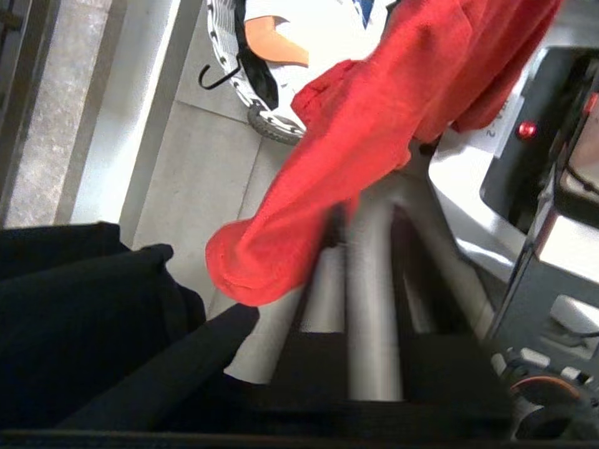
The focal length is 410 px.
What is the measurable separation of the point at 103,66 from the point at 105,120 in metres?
0.118

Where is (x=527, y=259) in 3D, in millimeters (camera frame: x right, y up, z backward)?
(252, -38, -426)

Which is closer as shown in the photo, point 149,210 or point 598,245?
point 598,245

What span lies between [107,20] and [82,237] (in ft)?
1.684

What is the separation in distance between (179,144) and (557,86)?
32.20 inches

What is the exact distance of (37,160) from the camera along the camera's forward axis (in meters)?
0.780

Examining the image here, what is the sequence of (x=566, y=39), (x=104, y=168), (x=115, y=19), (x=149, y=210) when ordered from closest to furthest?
(x=566, y=39)
(x=115, y=19)
(x=104, y=168)
(x=149, y=210)

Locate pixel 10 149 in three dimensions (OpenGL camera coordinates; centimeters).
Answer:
(-50.5, 13.1, -74.9)

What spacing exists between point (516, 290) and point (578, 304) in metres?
0.064

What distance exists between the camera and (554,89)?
1.971 feet

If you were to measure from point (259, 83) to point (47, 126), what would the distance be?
0.406 meters

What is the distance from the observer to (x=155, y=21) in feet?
2.883

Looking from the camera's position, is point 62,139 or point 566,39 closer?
point 566,39

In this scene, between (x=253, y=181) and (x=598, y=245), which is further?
(x=253, y=181)

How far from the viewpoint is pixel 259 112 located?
632 mm

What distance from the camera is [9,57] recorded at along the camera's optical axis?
71.7 cm

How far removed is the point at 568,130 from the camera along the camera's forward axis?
0.465 m

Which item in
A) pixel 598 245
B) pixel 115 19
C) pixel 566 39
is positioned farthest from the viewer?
pixel 115 19

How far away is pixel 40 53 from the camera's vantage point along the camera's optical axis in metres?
0.742

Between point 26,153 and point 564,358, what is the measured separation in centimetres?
91.1

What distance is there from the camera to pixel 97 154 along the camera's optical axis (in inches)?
33.73

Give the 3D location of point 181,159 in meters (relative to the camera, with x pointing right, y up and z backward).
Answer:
(-0.289, 0.159, -1.030)

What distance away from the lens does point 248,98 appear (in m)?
0.636
